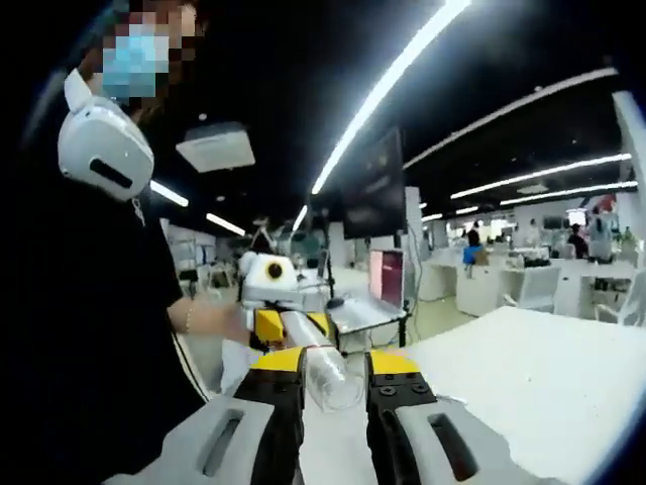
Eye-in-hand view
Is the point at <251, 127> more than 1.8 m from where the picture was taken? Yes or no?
yes
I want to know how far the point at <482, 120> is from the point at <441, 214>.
Approximately 3.49 m.
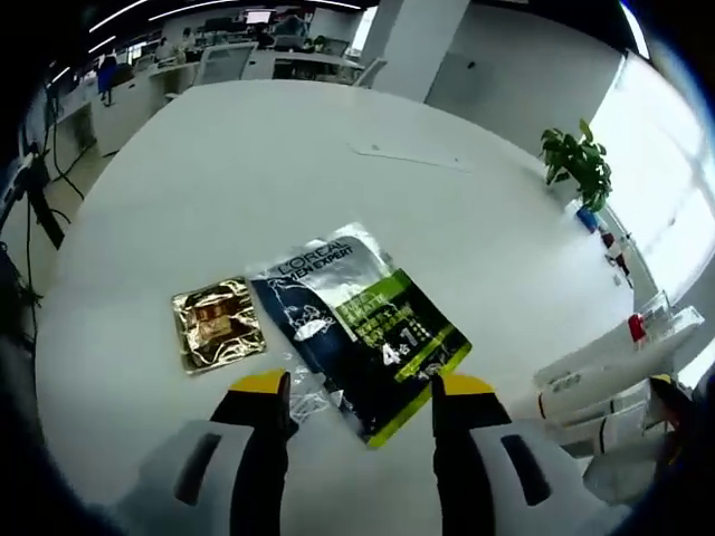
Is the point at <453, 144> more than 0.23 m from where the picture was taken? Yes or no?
yes
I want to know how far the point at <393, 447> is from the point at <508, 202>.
Approximately 0.47 m.
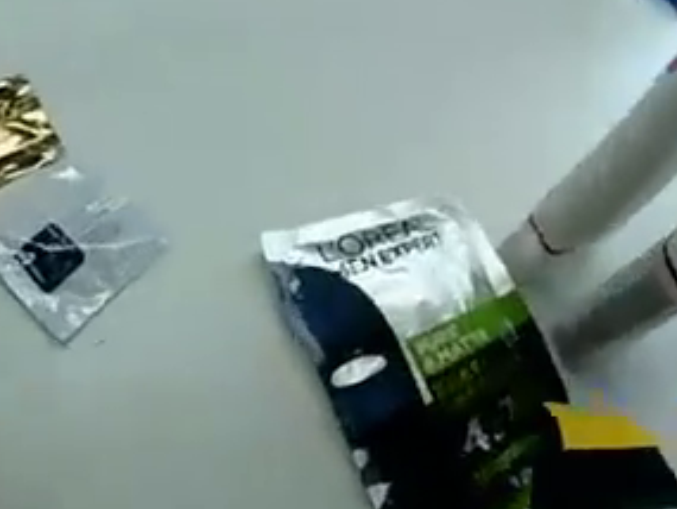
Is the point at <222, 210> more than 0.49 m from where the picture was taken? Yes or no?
no
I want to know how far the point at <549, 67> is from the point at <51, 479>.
Approximately 0.45 m.
